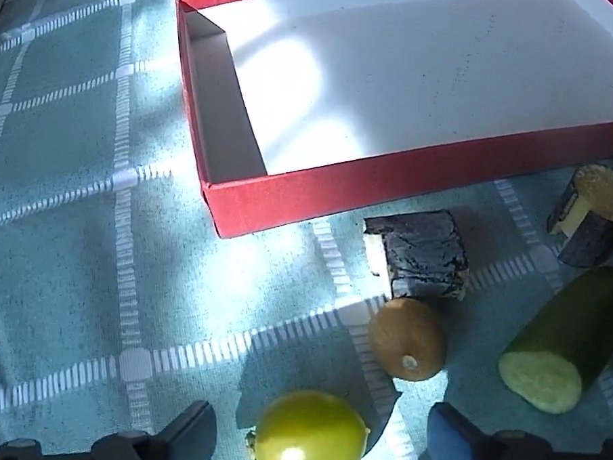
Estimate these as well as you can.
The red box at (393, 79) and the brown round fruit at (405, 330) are seventeen centimetres apart.
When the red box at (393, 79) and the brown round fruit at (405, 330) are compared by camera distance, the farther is the red box.
